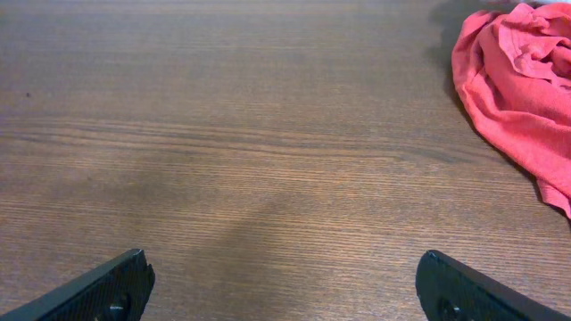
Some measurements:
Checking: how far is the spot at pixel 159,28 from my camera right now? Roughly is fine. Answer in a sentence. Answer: The z-distance from the camera to the spot at pixel 159,28 is 42cm.
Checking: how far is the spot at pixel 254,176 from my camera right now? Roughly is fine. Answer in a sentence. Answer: The z-distance from the camera to the spot at pixel 254,176 is 26cm.
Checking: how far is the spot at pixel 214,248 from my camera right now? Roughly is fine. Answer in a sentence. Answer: The z-distance from the camera to the spot at pixel 214,248 is 22cm.
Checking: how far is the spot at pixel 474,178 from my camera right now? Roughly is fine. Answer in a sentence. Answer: The z-distance from the camera to the spot at pixel 474,178 is 25cm.
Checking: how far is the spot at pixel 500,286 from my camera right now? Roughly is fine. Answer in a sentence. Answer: The z-distance from the camera to the spot at pixel 500,286 is 7cm.
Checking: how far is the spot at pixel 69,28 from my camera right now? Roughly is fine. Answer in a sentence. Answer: The z-distance from the camera to the spot at pixel 69,28 is 43cm.
